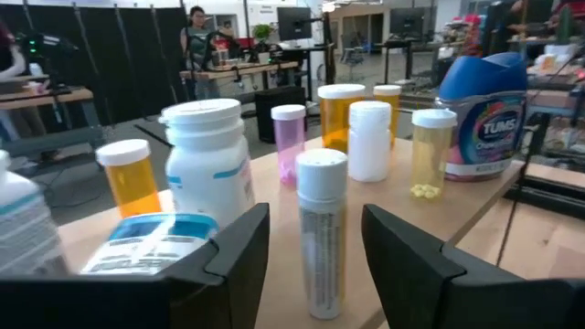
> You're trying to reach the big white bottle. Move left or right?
I'm going with left.
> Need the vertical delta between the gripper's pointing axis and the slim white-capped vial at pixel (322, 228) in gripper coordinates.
The slim white-capped vial at pixel (322, 228) is 4 millimetres down.
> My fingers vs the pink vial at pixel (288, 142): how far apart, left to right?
About 16 millimetres to the left, I think.
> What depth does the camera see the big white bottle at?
About 144 millimetres.
